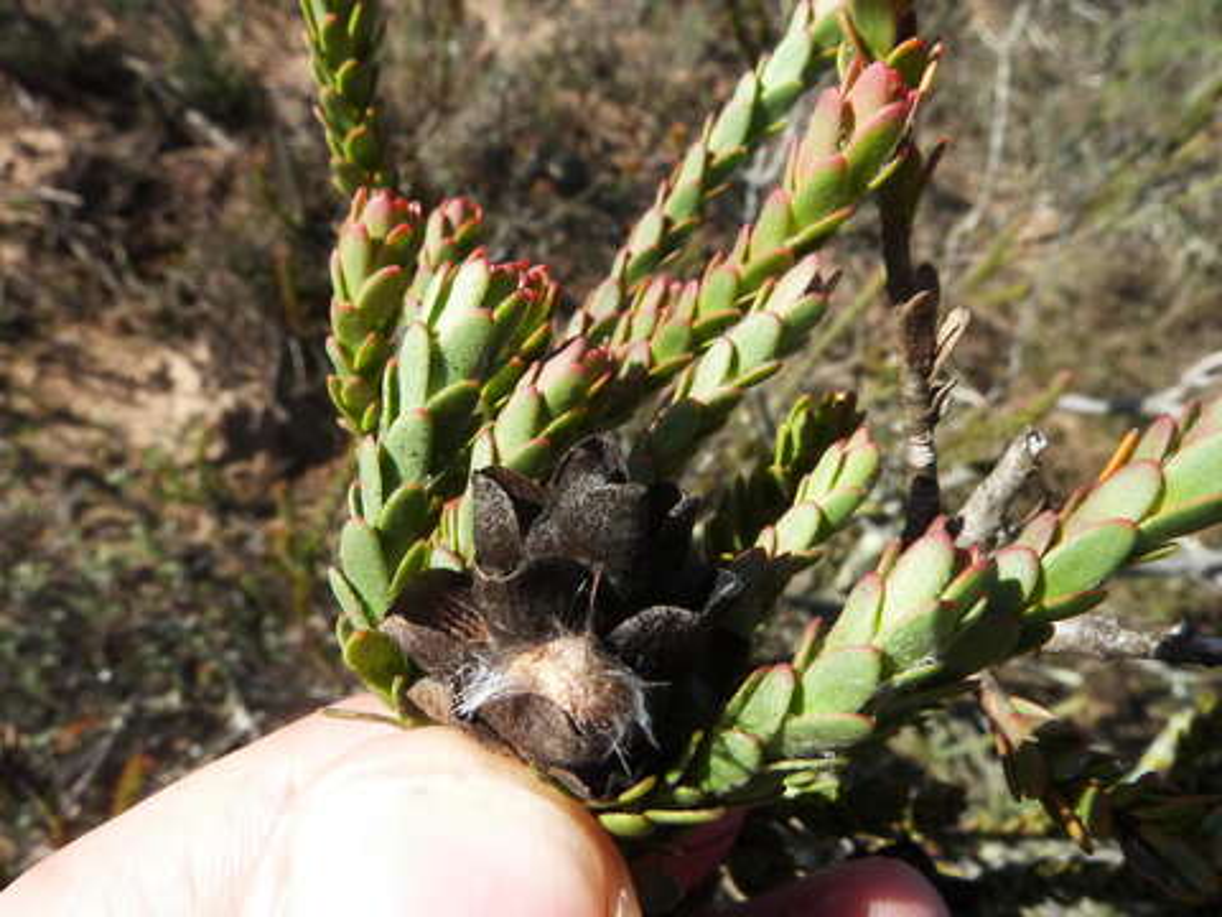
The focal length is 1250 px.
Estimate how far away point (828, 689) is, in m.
0.08
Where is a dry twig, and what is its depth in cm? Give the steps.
Pixel: (999, 490)
Opposite edges: (961, 546), (1037, 431)
Size in pixels = sqrt((1037 - 961)^2 + (546 - 431)^2) = 138 px
Real size: about 1.1 cm
Depth = focal length * real size / size in pixels = 1250 * 1.1 / 138 = 10.0 cm
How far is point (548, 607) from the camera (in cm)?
8.4
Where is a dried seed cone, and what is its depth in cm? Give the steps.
Pixel: (571, 622)
Opposite edges: (512, 747), (635, 482)
Size in pixels = sqrt((635 - 512)^2 + (747 - 482)^2) = 292 px
Real size: about 2.0 cm
Depth = focal length * real size / size in pixels = 1250 * 2.0 / 292 = 8.6 cm
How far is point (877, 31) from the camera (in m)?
0.08
